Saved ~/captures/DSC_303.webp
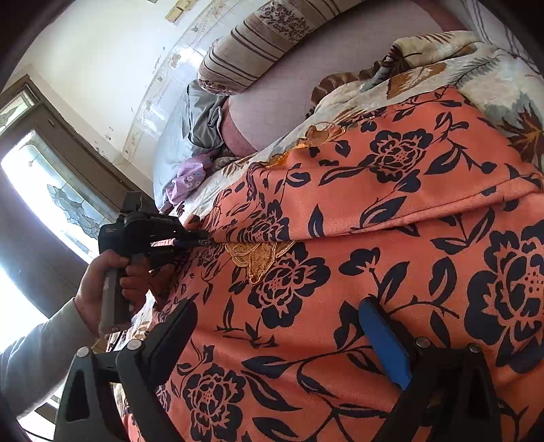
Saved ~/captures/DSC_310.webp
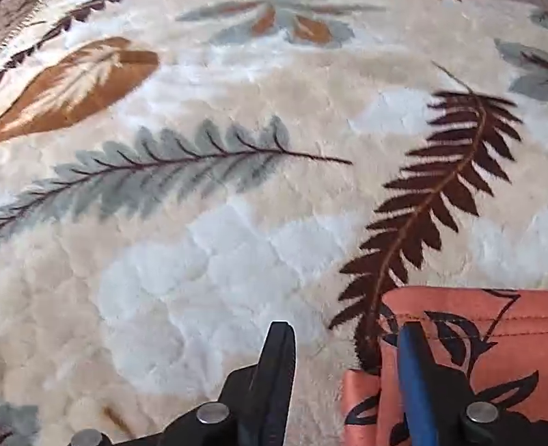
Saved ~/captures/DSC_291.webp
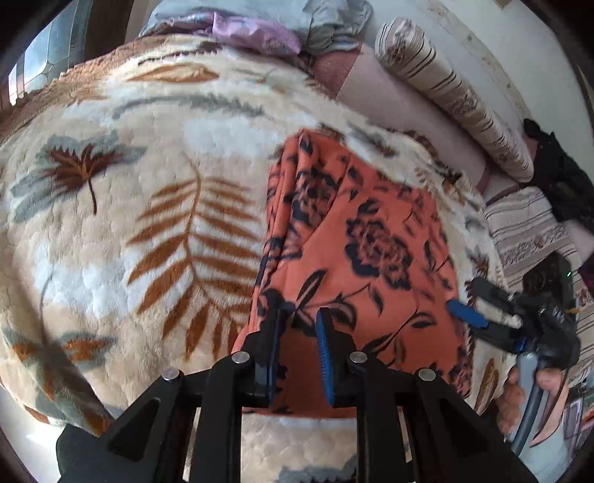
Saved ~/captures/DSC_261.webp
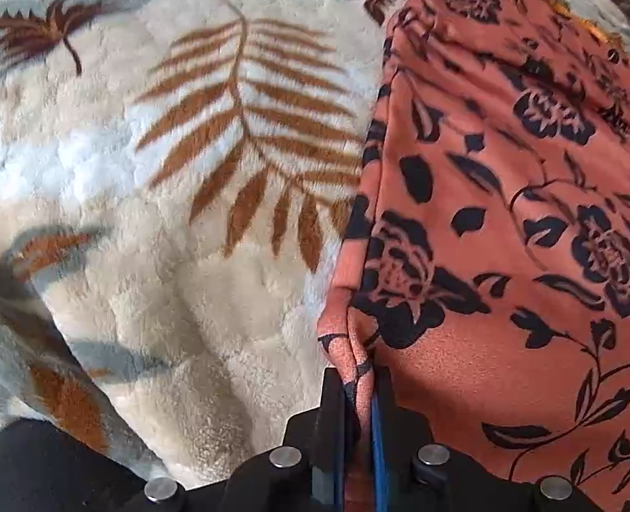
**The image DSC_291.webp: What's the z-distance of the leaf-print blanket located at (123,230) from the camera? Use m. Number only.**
0.124

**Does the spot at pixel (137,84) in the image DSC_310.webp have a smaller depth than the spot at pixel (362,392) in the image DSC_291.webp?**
No.

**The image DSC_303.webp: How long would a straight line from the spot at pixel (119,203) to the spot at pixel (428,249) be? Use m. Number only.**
1.410

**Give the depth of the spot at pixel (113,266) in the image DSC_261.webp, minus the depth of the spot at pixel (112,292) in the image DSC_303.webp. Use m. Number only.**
-0.059

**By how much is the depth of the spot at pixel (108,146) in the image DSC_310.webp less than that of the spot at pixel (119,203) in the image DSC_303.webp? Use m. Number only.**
0.764

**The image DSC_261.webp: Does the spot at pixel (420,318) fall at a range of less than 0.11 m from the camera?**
No.

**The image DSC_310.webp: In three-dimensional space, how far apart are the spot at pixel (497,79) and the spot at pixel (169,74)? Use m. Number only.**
0.242

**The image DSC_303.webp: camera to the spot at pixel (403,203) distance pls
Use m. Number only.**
0.110

